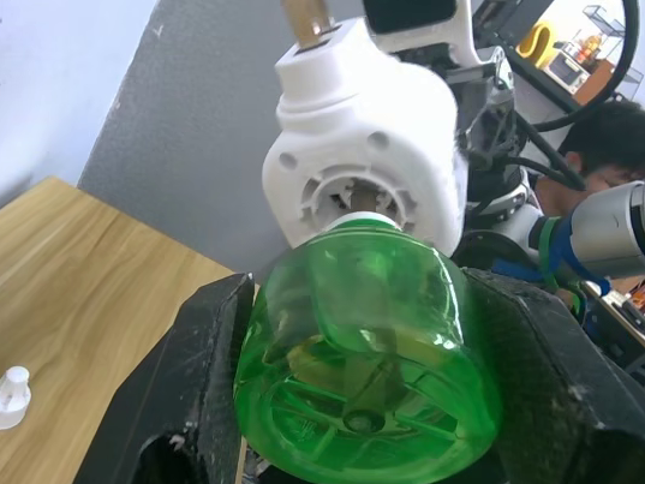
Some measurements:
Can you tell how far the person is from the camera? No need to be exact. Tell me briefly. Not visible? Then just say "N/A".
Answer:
The person is at a depth of 33 in.
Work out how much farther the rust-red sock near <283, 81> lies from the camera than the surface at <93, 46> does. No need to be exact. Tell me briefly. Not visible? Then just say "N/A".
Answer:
N/A
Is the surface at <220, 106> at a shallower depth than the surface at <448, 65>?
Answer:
no
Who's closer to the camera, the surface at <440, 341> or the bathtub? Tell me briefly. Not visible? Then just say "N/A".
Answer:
N/A
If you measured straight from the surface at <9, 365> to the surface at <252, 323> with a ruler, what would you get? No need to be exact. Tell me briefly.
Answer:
distance from the surface at <9, 365> to the surface at <252, 323> is roughly 13 in
